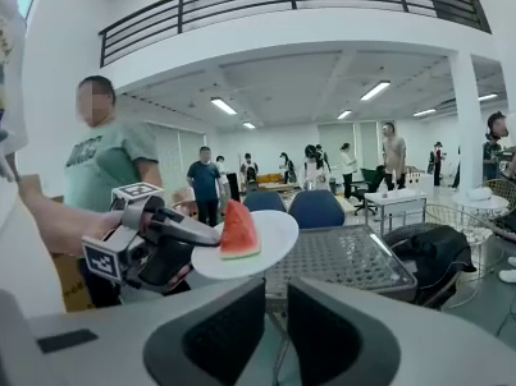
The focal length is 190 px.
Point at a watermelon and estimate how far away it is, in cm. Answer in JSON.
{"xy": [240, 228], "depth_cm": 24.6}
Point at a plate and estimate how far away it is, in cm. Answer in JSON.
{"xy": [277, 234], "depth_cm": 26.7}
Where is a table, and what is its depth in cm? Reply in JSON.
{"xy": [343, 256], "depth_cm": 82.9}
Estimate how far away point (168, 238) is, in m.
0.25
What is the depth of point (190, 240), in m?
0.26
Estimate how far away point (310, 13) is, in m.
1.73
